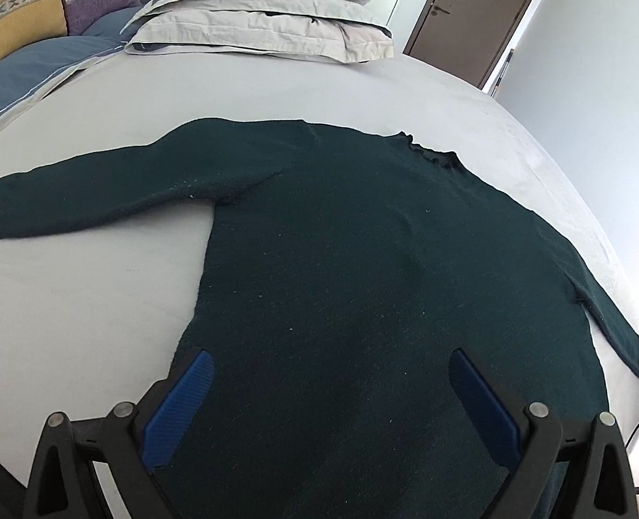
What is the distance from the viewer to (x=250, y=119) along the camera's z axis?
0.359 m

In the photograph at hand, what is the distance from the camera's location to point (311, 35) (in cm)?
55.0

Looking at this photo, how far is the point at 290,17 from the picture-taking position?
0.525 meters

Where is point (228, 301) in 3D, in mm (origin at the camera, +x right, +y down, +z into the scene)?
(-63, 29, 192)

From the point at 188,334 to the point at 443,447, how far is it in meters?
0.187

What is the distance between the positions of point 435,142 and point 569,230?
37.5cm

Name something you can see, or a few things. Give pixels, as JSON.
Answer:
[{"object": "bed", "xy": [73, 315]}]

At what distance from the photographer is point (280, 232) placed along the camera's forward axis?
0.768 ft

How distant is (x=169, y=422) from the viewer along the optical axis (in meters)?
0.072

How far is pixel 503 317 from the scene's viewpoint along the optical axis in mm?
236

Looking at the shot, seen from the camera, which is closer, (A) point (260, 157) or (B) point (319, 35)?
(A) point (260, 157)

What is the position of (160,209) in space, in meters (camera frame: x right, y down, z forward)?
(-0.146, -0.046, 0.233)

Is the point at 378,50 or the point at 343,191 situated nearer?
the point at 343,191

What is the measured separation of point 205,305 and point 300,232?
97mm

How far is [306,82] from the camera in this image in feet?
1.627

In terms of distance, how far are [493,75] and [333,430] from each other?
327.6cm

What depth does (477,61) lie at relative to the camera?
6.731ft

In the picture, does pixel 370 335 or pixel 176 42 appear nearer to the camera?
pixel 370 335
